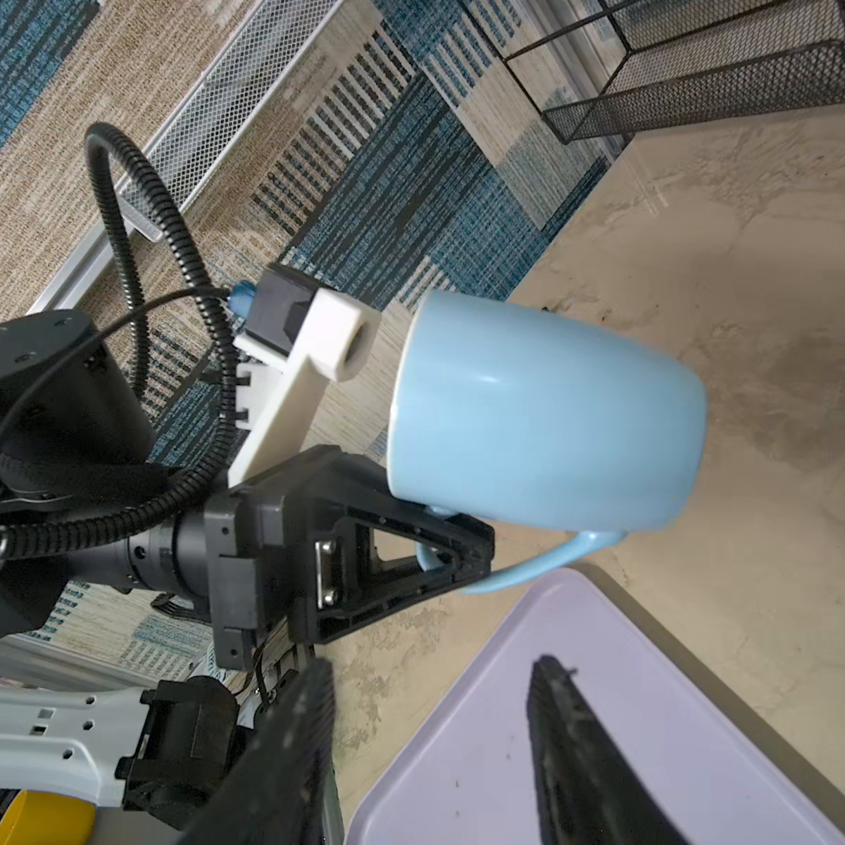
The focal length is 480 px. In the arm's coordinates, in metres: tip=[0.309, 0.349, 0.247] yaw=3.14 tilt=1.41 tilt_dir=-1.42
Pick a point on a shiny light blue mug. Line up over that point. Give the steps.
Shiny light blue mug: at (546, 409)
Where the gripper would land: below the picture
Error right in the picture ≈ 0.030 m
Error up in the picture ≈ 0.078 m
Picture right, in the arm's axes = (cos(yaw), sin(yaw)) = (cos(3.14), sin(3.14)) = (-1.000, 0.002)
Picture up, in the arm's axes = (-sin(yaw), cos(yaw)) = (-0.002, -1.000)
Move = error right × picture right + error up × picture up = 0.030 × (-1.000, 0.002) + 0.078 × (-0.002, -1.000) = (-0.030, -0.078) m
New position = tip + move = (0.309, 0.349) + (-0.030, -0.078) = (0.279, 0.271) m
Length of the move = √((-0.030)² + (-0.078)²) = 0.084 m
Lined up already (within 0.02 m)? 0.084 ≥ 0.02, so no
